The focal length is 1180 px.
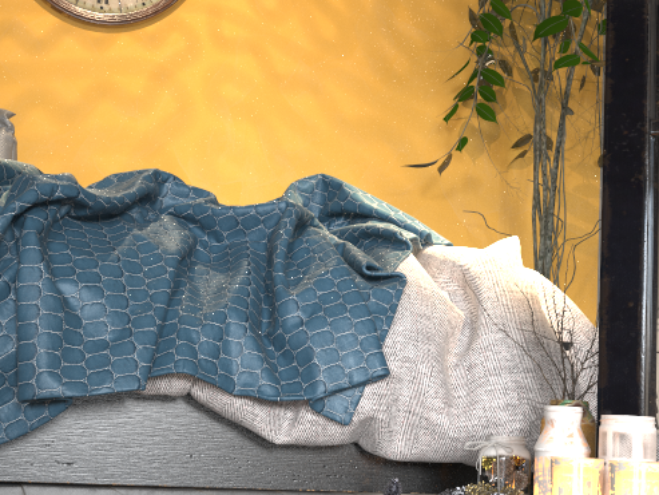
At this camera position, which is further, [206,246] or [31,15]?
[31,15]

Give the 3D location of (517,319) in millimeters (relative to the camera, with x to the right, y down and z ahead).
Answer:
(380, 144, 2365)

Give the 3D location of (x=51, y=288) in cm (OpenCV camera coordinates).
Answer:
(-48, 7, 209)

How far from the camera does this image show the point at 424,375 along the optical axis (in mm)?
2218

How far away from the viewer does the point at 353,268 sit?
7.91 feet

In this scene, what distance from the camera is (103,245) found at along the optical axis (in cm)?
226

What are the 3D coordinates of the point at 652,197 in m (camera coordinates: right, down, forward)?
(0.55, -0.09, 1.97)

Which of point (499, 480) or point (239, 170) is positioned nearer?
point (499, 480)

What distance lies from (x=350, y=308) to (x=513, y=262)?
468 mm

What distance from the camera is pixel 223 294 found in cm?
224

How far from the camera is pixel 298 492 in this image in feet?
7.47

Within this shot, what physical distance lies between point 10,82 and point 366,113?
4.43 ft

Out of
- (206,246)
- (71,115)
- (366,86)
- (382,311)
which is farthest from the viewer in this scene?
(366,86)

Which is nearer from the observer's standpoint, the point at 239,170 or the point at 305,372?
the point at 305,372

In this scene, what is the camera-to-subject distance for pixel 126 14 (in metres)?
4.50

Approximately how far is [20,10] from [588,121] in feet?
7.66

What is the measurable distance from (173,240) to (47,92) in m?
2.28

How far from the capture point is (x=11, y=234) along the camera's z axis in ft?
7.06

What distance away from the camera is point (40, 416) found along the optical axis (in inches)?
82.1

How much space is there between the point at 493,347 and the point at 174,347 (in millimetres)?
618

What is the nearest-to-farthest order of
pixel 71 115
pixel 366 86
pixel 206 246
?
pixel 206 246
pixel 71 115
pixel 366 86

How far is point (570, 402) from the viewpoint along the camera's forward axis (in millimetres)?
2114

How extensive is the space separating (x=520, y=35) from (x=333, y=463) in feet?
10.1
